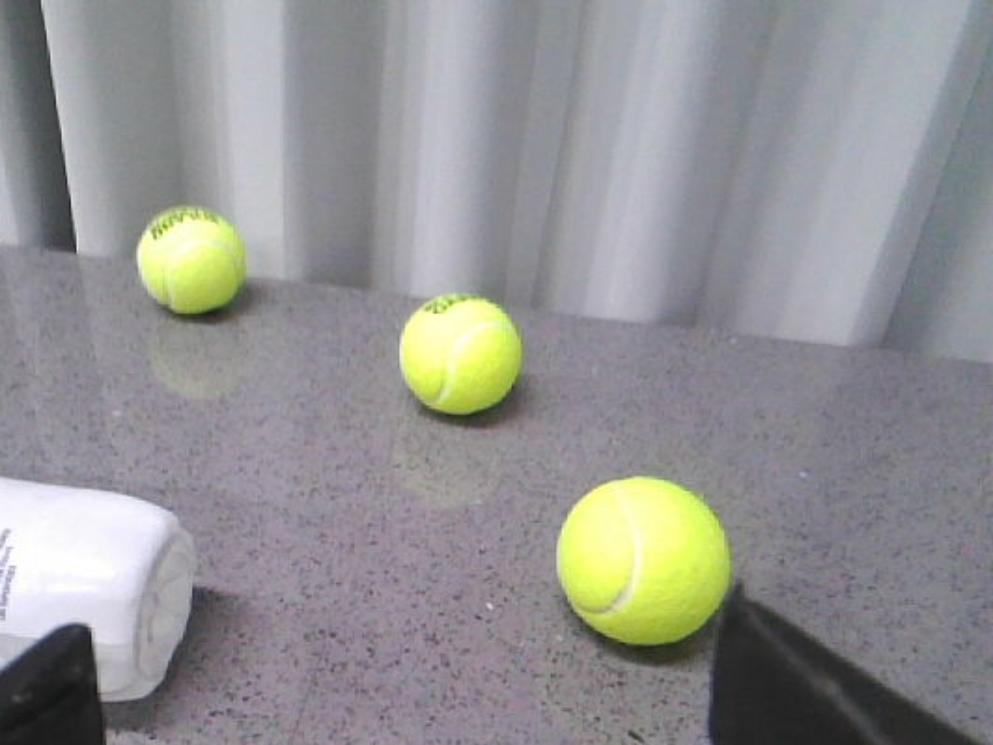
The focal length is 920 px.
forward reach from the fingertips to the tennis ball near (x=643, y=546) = 8.4 inches
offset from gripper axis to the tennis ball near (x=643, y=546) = right by 3.6 inches and down by 3.7 inches
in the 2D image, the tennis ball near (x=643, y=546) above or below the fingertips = above
